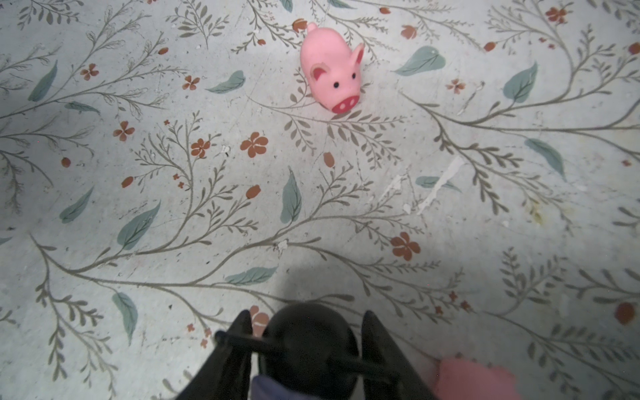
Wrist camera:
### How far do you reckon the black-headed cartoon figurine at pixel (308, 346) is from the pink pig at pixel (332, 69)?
The distance is about 12.2 centimetres.

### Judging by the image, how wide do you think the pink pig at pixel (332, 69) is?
Just about 3.5 centimetres.

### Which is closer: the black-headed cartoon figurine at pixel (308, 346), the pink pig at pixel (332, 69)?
The closer one is the black-headed cartoon figurine.

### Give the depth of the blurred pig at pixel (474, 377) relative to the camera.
The depth is 8.7 centimetres.

